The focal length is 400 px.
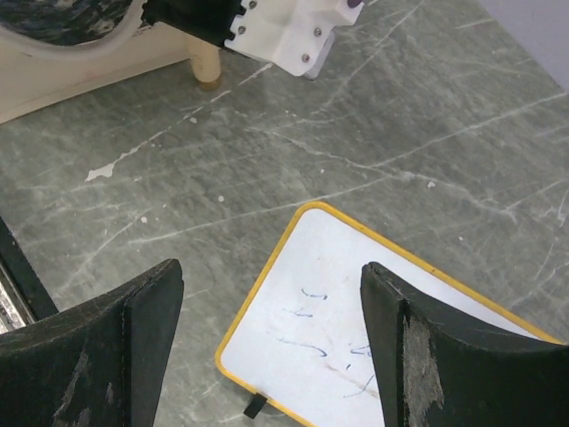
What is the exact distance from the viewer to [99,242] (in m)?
0.463

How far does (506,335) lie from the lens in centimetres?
7.7

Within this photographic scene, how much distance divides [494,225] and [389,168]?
0.150m

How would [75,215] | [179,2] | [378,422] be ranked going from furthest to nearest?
[75,215] > [378,422] > [179,2]

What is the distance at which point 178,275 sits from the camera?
0.148 meters

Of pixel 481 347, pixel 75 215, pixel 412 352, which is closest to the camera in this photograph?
pixel 481 347

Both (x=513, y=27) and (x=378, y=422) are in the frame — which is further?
(x=513, y=27)

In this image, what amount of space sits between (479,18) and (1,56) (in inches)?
24.23

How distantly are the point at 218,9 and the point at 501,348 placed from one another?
29.6cm

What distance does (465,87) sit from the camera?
0.544 meters

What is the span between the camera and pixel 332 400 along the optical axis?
0.383 meters

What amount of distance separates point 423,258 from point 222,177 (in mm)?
265

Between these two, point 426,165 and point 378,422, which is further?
point 426,165

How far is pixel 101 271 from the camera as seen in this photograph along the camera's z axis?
0.454m

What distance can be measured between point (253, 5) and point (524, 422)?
303mm

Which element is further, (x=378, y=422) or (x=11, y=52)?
(x=11, y=52)

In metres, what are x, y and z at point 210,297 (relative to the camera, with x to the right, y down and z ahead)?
(-0.085, 0.096, 0.453)

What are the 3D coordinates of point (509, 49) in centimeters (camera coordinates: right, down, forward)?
(32.4, -23.6, 56.4)

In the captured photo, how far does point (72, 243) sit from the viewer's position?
46.1 centimetres

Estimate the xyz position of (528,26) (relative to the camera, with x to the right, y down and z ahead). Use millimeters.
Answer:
(339, -260, 544)

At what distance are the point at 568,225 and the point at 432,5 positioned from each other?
0.362 meters

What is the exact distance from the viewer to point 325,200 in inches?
19.32

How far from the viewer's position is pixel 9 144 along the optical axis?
0.489 metres
